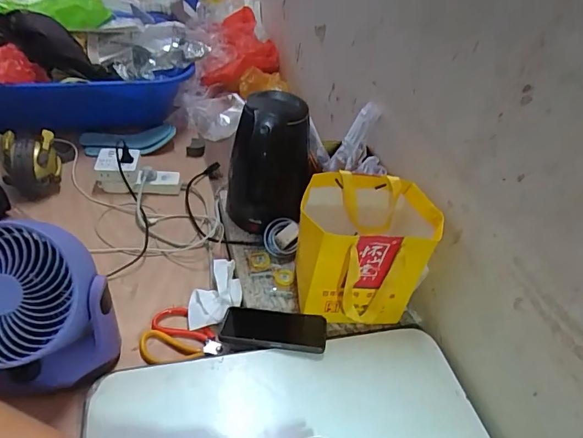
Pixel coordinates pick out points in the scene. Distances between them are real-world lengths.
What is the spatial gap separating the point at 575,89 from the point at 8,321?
2.288ft

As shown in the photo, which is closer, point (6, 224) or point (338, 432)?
point (6, 224)

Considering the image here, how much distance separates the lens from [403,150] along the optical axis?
84.4cm

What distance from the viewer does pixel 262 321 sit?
2.328 feet

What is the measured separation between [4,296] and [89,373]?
0.166m

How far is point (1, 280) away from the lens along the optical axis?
0.518 meters

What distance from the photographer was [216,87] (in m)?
1.293

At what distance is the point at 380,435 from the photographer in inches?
22.88

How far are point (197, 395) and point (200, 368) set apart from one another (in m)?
0.040

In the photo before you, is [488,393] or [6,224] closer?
[6,224]

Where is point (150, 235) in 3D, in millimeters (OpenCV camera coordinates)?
(-279, 32, 866)

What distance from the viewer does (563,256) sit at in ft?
1.624

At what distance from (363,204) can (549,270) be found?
12.45 inches

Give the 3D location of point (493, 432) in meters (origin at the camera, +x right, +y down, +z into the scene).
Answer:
(0.288, 0.306, 0.626)

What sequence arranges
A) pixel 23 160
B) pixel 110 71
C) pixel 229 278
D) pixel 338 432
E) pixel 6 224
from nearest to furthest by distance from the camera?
1. pixel 6 224
2. pixel 338 432
3. pixel 229 278
4. pixel 23 160
5. pixel 110 71

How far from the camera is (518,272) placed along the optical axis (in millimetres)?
565

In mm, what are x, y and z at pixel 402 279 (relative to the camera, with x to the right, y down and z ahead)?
(175, 95, 688)

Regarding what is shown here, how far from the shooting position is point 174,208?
0.939 m

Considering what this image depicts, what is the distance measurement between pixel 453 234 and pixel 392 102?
30.5cm

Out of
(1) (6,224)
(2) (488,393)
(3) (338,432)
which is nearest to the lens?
(1) (6,224)

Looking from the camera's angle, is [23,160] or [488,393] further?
[23,160]

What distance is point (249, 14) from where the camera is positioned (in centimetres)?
151.7

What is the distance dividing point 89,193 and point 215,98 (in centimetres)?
51.6
